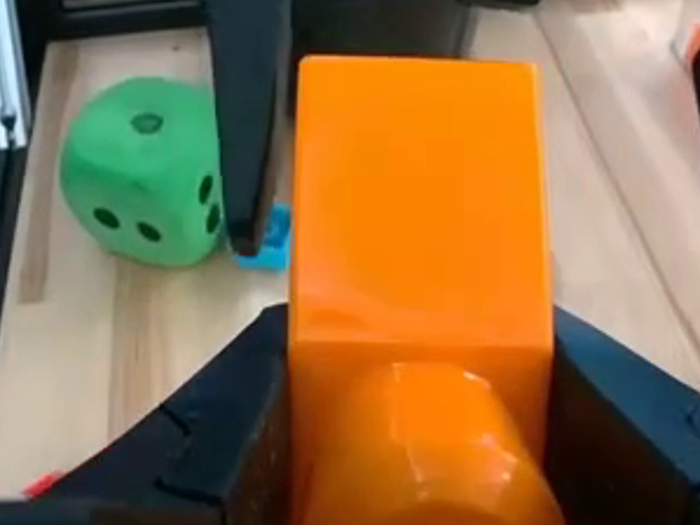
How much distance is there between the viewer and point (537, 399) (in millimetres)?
89

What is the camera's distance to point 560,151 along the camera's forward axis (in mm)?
495

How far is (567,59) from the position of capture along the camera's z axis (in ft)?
1.802

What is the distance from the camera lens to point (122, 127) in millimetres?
403

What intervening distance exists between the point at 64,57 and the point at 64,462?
0.318m

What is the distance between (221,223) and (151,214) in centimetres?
4.8

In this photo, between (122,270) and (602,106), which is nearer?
(122,270)

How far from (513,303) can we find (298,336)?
0.025 m

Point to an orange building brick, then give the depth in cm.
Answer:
[422,223], 9.0 cm

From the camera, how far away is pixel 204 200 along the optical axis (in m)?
0.412

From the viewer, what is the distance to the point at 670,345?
41.1 centimetres

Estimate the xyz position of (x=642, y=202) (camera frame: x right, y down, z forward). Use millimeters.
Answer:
(180, -37, 469)

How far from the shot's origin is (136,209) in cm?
40.4

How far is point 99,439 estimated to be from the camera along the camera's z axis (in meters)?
0.386

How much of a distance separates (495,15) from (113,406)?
0.399 meters

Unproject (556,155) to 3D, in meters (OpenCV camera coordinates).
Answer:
(0.134, -0.070, 0.493)

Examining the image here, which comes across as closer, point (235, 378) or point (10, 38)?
point (235, 378)

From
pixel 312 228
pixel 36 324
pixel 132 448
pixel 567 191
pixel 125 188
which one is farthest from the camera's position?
pixel 567 191
